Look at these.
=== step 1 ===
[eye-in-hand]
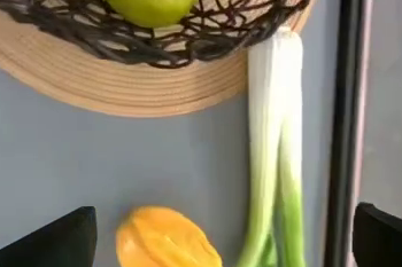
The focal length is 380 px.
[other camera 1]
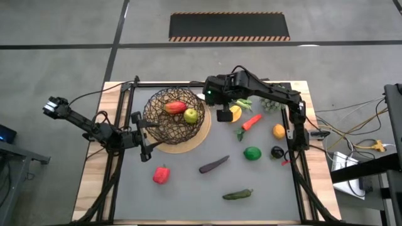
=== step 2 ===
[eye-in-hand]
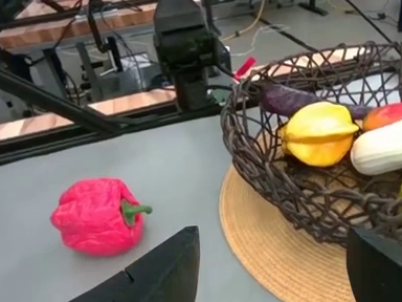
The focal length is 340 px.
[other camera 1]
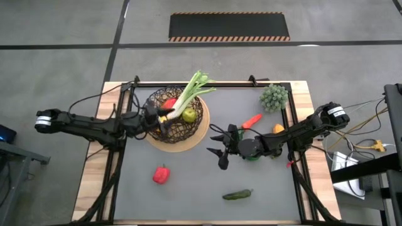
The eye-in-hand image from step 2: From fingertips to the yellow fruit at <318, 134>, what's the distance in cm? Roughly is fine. 27 centimeters
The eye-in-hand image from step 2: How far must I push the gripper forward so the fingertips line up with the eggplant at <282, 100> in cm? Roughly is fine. 30 centimeters
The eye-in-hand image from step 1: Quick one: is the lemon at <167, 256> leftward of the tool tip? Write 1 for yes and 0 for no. 1
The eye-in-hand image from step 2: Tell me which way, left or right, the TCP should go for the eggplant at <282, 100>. Right
